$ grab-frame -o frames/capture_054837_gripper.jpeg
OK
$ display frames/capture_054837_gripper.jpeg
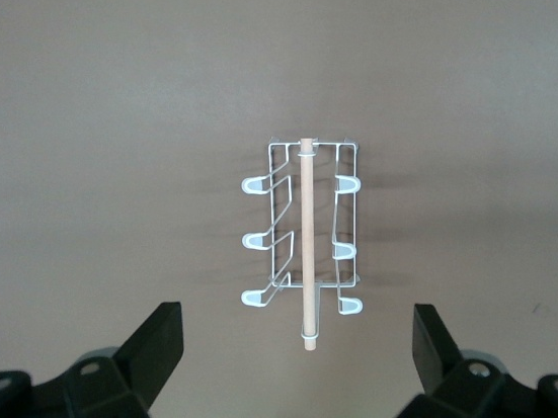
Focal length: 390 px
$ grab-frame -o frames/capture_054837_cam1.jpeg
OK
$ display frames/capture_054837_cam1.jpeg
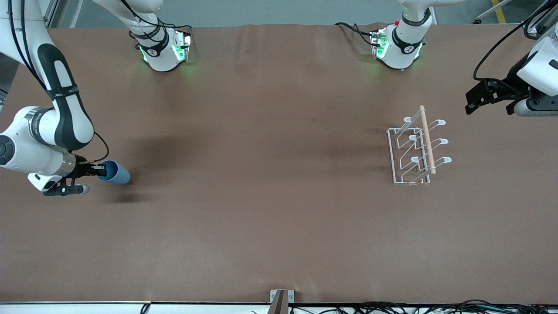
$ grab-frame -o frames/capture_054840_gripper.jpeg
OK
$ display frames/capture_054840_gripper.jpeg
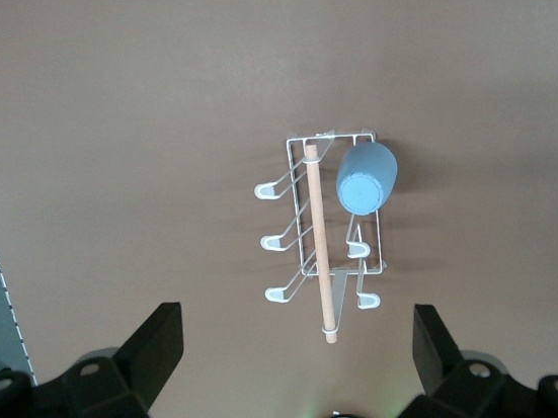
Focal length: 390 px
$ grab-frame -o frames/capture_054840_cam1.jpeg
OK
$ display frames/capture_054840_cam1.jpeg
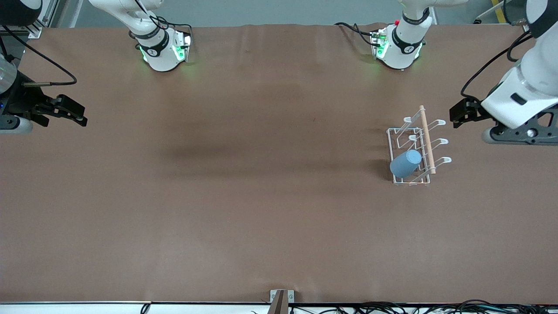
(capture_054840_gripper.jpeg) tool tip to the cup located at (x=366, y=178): 29cm
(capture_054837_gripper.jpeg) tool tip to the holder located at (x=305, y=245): 28cm
